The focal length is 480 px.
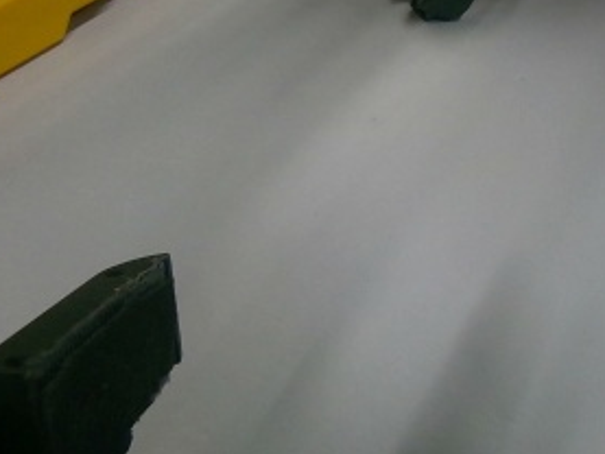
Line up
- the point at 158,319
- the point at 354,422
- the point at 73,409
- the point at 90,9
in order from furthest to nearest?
the point at 90,9
the point at 354,422
the point at 158,319
the point at 73,409

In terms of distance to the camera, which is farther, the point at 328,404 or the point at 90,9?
the point at 90,9

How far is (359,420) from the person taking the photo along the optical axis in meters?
0.13

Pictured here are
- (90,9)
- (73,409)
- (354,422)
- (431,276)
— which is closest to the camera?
(73,409)

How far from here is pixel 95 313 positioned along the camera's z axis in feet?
0.24

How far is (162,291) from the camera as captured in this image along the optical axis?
8.8cm

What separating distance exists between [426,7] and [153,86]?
5.06 inches

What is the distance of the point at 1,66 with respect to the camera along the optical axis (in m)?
0.20

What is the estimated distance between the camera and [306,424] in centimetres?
13.1

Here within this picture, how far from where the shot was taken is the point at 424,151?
183mm

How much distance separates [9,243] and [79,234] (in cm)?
2.1

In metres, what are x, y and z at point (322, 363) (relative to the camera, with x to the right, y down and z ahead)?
(0.006, 0.041, 0.140)

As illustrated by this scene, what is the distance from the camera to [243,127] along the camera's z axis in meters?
0.19

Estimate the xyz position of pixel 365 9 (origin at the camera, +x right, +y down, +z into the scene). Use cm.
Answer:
(3.2, -10.7, 23.3)

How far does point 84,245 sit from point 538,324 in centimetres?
15.0

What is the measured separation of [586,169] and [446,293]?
0.277 ft

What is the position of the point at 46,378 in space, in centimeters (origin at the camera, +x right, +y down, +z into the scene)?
(-3.1, 1.9, 6.2)

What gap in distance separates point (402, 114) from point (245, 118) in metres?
0.06

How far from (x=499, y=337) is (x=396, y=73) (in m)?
0.12

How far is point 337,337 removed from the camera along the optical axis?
144mm

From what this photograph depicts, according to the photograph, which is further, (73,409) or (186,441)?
(186,441)

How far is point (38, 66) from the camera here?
21.2 cm

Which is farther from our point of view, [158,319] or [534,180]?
[534,180]
